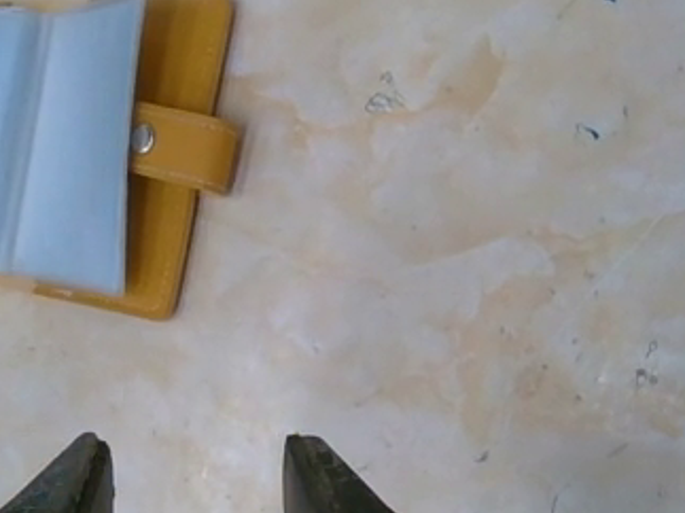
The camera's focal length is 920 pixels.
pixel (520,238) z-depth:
24.1 centimeters.
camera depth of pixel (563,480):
22.7 centimeters.
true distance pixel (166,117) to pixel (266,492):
11.5 centimeters.
